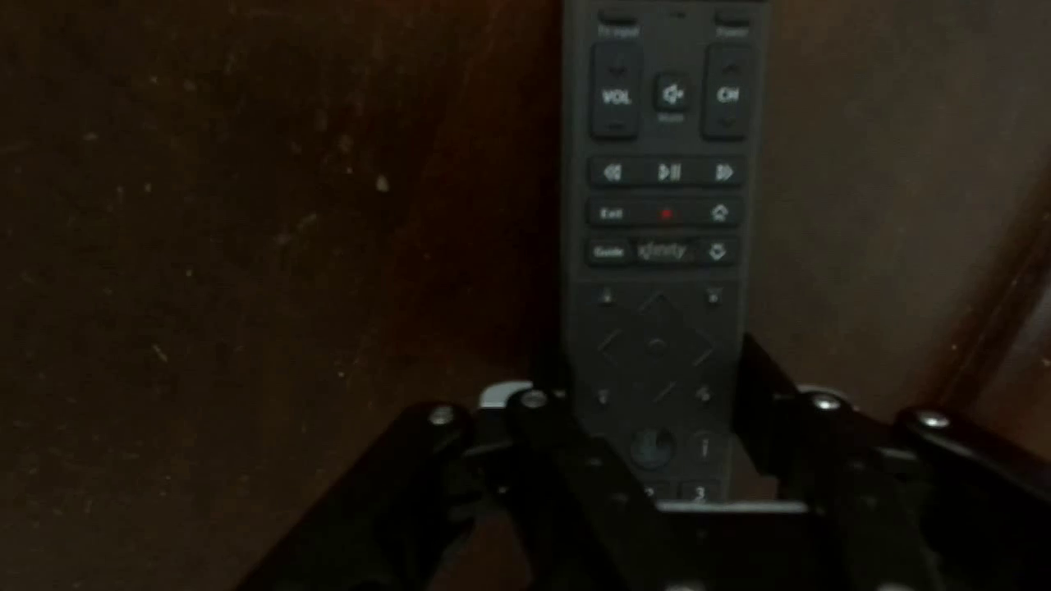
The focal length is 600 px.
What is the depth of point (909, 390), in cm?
19.1
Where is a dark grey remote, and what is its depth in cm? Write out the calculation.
Location: (662, 58)
Edges: (562, 248), (747, 251)
Apparent span = sqrt((747 - 562)^2 + (251 - 248)^2) = 185 px
Real span ≈ 4.3 cm
Depth = focal length * real span / apparent span = 600 * 4.3 / 185 = 13.9 cm
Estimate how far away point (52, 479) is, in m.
0.155
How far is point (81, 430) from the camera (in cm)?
15.3
